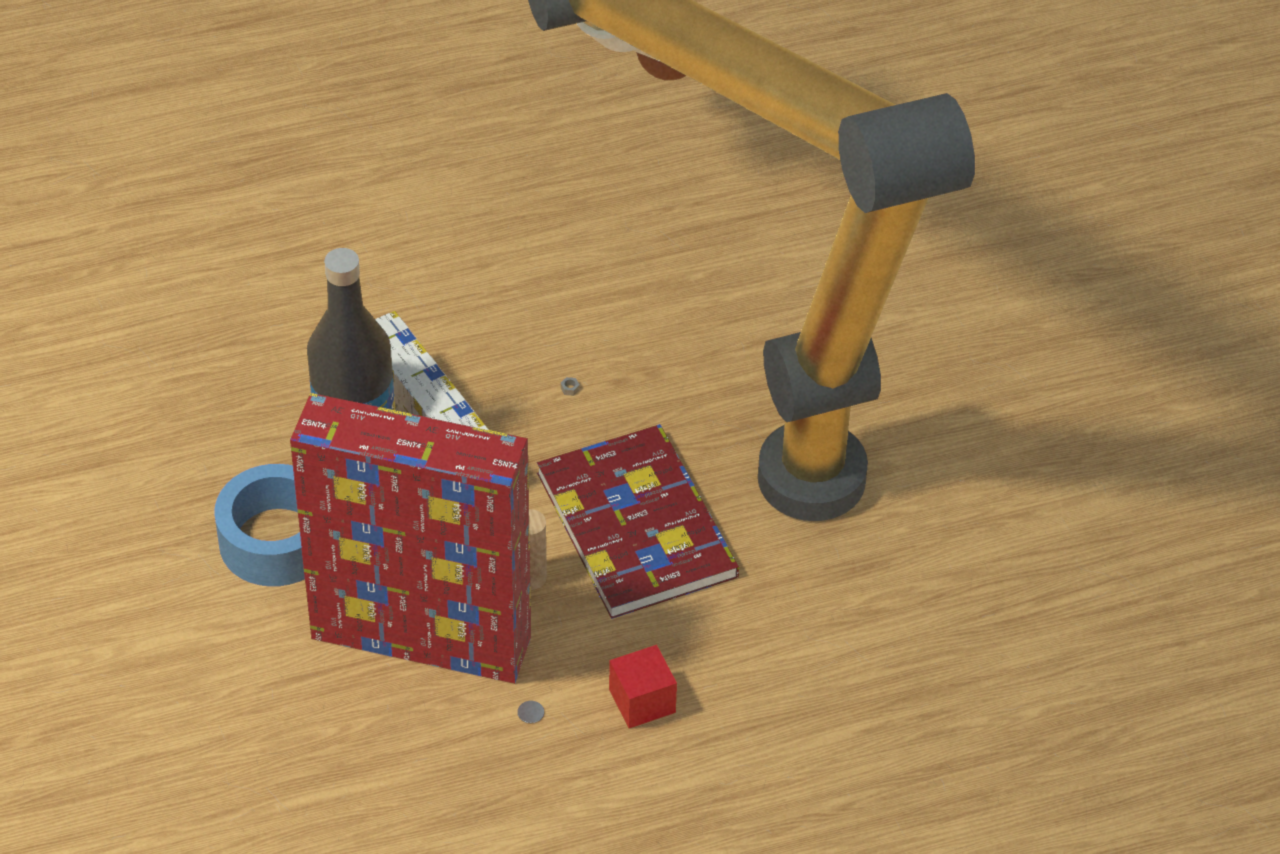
In camera coordinates, the book at (637,521) has a depth of 2.91 metres.
The distance separating the box at (414,536) and pixel (570,547) is roughly 0.27 metres.
From the lens, the coin at (530,712) is about 2.78 metres away.
